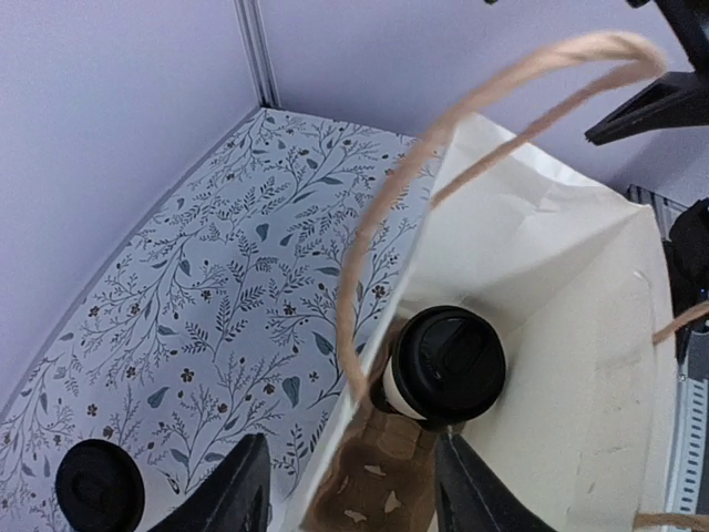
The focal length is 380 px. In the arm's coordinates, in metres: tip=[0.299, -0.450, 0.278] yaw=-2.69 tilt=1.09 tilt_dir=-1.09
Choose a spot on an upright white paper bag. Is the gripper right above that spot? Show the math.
Upright white paper bag: pixel (554, 288)
Going straight down, the gripper lands at: (367, 488)
Gap right in the picture: about 0.132 m
Gap up in the picture: about 0.108 m
Picture right, in the arm's axes = (cos(yaw), sin(yaw)) = (cos(-2.69), sin(-2.69)) = (-0.900, -0.436)
Picture up, in the arm's axes = (-sin(yaw), cos(yaw)) = (0.436, -0.900)
Move = gap right * picture right + gap up * picture up = 0.132 * (-0.900, -0.436) + 0.108 * (0.436, -0.900) = (-0.072, -0.155) m
Target = tip + move = (0.299, -0.450) + (-0.072, -0.155) = (0.227, -0.605) m
Length of the move = sqrt((-0.072)^2 + (-0.155)^2) = 0.171 m
Lined up (within 0.02 m)? 0.171 >= 0.02, so no
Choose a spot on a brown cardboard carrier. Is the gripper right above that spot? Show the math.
Brown cardboard carrier: pixel (367, 498)
Going straight down, the gripper lands at: (367, 488)
Gap right in the picture: about 0.000 m
Gap up in the picture: about -0.010 m
Picture right, in the arm's axes = (cos(yaw), sin(yaw)) = (cos(-2.69), sin(-2.69)) = (-0.900, -0.436)
Picture up, in the arm's axes = (-sin(yaw), cos(yaw)) = (0.436, -0.900)
Move = gap right * picture right + gap up * picture up = 0.000 * (-0.900, -0.436) + (-0.010) * (0.436, -0.900) = (-0.004, 0.009) m
Target = tip + move = (0.299, -0.450) + (-0.004, 0.009) = (0.295, -0.441) m
Length of the move = sqrt((-0.004)^2 + 0.009^2) = 0.010 m
Lined up (within 0.02 m)? 0.010 < 0.02, so yes
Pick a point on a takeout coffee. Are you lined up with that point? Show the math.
Takeout coffee: pixel (444, 366)
Going straight down, the gripper lands at: (367, 488)
Gap right in the picture: about 0.056 m
Gap up in the picture: about 0.074 m
Picture right, in the arm's axes = (cos(yaw), sin(yaw)) = (cos(-2.69), sin(-2.69)) = (-0.900, -0.436)
Picture up, in the arm's axes = (-sin(yaw), cos(yaw)) = (0.436, -0.900)
Move = gap right * picture right + gap up * picture up = 0.056 * (-0.900, -0.436) + 0.074 * (0.436, -0.900) = (-0.018, -0.091) m
Target = tip + move = (0.299, -0.450) + (-0.018, -0.091) = (0.281, -0.541) m
Length of the move = sqrt((-0.018)^2 + (-0.091)^2) = 0.093 m
Lined up (within 0.02 m)? 0.093 >= 0.02, so no
